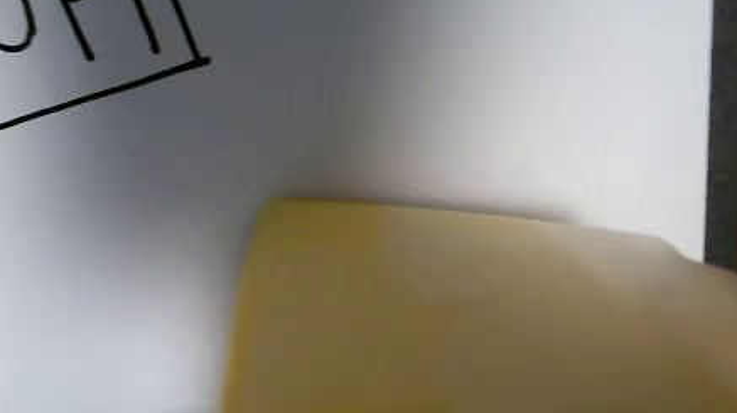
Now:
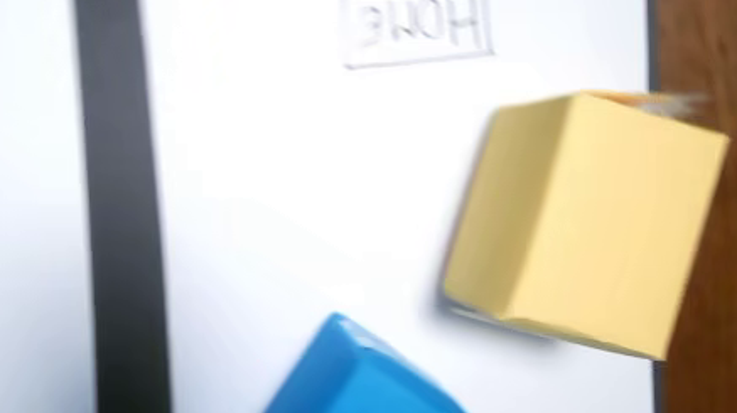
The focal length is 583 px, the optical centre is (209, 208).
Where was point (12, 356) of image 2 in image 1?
out of view
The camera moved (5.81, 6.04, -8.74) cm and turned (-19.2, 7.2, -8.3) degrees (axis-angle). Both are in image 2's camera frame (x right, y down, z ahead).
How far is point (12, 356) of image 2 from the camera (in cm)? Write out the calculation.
Same point in image 1: out of view, so can't triangulate
Depth by eye ≈ 17.7 cm
